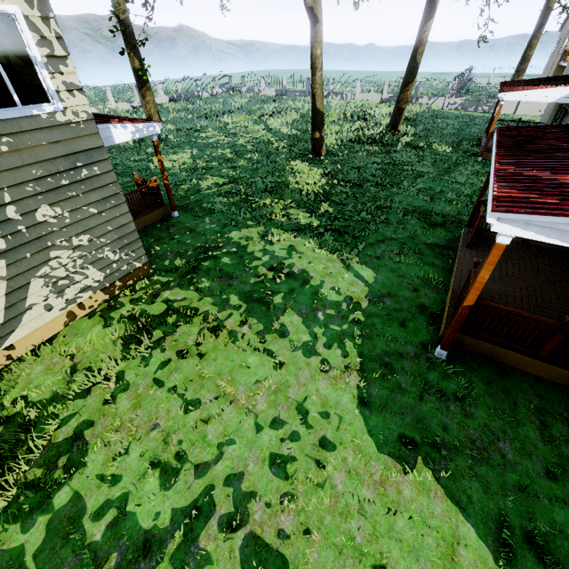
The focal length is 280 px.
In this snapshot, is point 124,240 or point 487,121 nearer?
point 124,240

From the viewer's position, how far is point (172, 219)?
10.8 m

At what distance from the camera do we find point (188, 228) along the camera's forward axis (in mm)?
10203

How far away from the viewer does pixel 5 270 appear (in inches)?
210

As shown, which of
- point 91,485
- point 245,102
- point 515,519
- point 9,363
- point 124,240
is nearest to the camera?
point 515,519

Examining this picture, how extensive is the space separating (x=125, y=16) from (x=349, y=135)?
674 inches

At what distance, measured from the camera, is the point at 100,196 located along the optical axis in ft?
20.8

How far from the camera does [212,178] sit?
46.6ft

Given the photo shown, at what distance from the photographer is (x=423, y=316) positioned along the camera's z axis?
6738 mm

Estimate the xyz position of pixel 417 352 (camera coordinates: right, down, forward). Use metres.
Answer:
(2.78, 1.42, 5.96)

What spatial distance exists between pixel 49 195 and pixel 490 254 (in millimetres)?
7905

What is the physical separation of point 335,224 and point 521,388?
6.98 m

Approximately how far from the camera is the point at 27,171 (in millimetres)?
5141

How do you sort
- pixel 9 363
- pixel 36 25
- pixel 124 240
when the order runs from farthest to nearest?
pixel 124 240, pixel 9 363, pixel 36 25

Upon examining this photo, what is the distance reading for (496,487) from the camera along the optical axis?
4117mm

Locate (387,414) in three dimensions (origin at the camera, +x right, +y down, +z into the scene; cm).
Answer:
(179, 227, 495)

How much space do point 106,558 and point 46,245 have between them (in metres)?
5.41

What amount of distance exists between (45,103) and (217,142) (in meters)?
15.8

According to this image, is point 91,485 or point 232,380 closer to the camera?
point 91,485

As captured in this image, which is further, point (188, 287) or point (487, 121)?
point (487, 121)

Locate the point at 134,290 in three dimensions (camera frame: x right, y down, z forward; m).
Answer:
(-4.01, 0.15, 7.62)

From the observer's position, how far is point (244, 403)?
514 centimetres

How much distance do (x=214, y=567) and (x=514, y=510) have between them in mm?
4059
